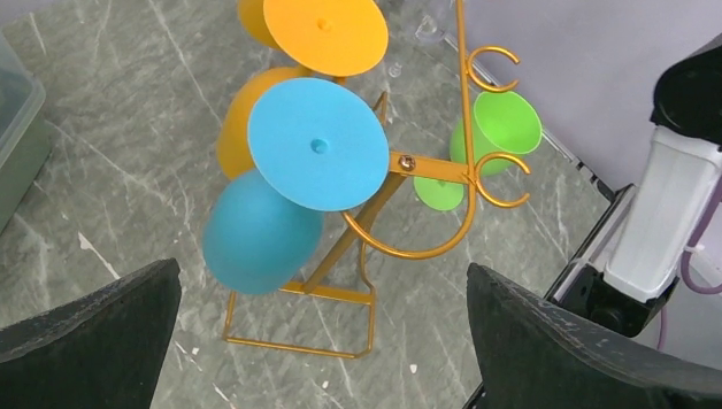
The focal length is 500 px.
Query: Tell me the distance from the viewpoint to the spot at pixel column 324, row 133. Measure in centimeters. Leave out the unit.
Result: 25.8
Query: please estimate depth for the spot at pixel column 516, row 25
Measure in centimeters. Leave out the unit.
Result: 77.2
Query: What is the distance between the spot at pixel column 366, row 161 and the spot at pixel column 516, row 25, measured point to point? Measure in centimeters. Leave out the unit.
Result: 61.8
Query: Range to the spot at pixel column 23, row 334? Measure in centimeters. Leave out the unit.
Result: 8.6
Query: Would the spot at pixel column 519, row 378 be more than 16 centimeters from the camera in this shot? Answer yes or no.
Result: no
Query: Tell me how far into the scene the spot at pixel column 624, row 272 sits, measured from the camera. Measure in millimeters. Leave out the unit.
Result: 522
